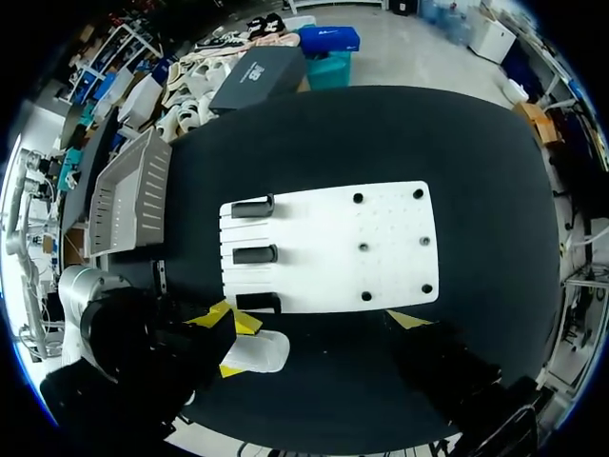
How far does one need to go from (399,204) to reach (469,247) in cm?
12.6

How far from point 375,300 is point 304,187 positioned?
176 millimetres

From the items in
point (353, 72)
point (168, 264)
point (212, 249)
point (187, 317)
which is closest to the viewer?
point (187, 317)

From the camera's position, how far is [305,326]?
0.26 m

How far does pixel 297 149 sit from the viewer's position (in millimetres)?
274

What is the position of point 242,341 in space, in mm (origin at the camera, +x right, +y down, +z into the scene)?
(-46, 70, 120)

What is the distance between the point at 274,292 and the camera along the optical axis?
9.95 inches

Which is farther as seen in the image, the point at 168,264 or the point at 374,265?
the point at 168,264

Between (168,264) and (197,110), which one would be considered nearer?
(168,264)

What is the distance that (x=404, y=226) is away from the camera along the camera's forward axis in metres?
0.23

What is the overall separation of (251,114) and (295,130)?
10.0cm

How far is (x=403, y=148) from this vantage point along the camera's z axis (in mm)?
243

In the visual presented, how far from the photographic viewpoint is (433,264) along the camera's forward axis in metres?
0.22

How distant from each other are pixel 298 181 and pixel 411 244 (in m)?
0.17

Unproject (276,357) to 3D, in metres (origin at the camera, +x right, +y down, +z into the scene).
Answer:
(-0.021, 0.078, 0.114)

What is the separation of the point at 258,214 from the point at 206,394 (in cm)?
38.7

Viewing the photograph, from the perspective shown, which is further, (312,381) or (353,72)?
(353,72)

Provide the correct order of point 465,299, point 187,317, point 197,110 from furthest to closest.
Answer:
point 197,110, point 465,299, point 187,317

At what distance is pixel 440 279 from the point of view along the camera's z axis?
22.3 cm

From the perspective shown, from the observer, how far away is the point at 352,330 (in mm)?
242

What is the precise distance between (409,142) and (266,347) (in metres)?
0.30

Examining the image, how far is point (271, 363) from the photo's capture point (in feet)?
0.37

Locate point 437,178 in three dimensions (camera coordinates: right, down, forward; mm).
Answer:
(180, -85, 231)
